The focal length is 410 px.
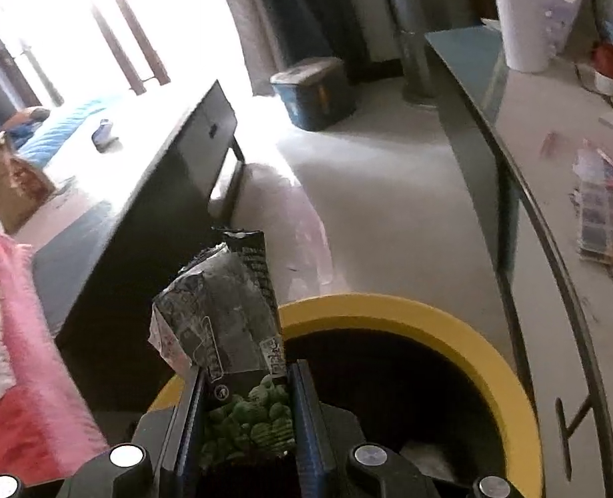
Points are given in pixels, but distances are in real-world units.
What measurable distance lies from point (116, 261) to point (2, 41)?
8.261 feet

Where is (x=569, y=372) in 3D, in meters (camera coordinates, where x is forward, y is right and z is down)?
(0.367, 0.292, 0.123)

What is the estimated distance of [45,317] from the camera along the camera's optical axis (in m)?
0.536

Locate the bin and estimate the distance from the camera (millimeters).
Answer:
[425,451], 326 millimeters

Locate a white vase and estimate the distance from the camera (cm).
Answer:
(525,23), 63.2 cm

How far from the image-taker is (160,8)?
2.352m

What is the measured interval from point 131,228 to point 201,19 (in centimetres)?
220.1

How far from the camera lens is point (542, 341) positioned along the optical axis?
48.5 centimetres

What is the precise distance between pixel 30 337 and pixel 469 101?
76.9 cm

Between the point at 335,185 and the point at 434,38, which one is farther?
the point at 335,185

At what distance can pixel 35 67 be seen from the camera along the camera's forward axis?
212.4 centimetres

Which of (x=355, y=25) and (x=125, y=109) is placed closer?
(x=125, y=109)

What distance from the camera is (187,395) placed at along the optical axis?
0.093 meters

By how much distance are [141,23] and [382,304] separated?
95.62 inches

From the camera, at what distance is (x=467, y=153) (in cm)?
84.7

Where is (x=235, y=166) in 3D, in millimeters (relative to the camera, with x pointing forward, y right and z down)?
(1555, -269, -322)

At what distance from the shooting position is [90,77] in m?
2.257

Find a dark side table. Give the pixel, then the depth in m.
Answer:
[126,219], 0.770 m

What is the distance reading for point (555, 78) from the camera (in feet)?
2.112

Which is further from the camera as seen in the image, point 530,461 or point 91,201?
point 91,201
